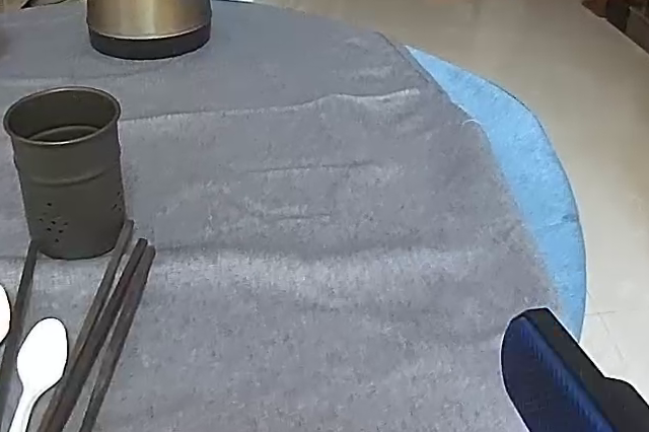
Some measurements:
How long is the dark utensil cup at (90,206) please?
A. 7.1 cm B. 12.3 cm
B
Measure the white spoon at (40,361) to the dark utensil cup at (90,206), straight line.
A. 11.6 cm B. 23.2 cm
A
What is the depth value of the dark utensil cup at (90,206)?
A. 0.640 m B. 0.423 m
B
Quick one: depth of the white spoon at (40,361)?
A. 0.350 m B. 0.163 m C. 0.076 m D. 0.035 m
A
